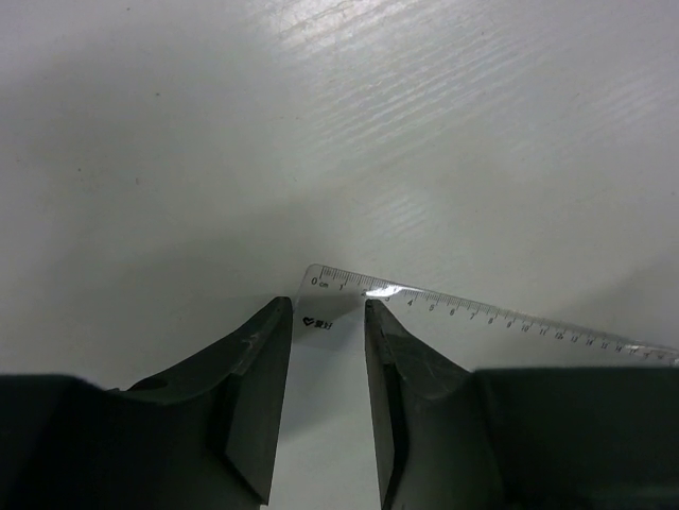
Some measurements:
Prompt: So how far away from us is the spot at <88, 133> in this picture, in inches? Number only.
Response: 4.5

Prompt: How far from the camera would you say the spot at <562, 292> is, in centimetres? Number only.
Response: 17.8

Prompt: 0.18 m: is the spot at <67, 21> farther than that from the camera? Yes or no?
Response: No.

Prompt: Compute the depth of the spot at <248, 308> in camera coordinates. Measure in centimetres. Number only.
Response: 14.6

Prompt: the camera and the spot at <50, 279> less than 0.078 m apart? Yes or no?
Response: No.

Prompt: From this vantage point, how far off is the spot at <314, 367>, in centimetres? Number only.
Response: 16.2

